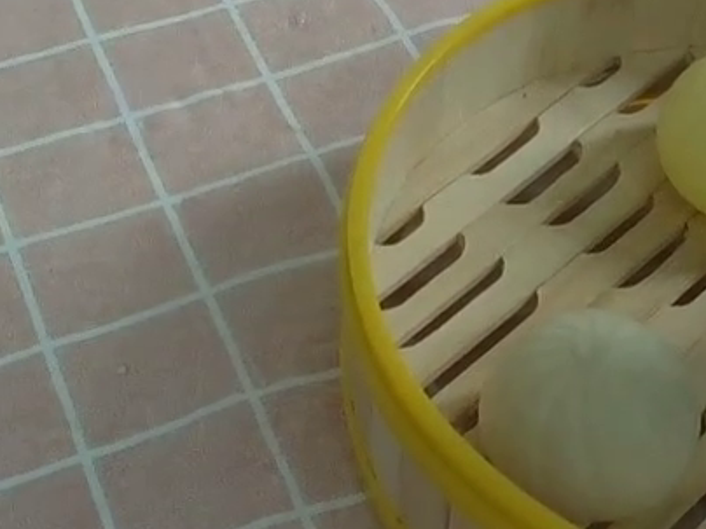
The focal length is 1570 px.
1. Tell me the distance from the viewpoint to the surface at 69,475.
42.1 cm
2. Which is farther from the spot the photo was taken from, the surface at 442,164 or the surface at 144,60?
the surface at 144,60
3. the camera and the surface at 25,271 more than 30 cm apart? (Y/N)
Y
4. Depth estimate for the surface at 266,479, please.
42.1 cm
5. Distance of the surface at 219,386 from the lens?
44.1 cm
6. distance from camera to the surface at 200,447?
42.7 cm
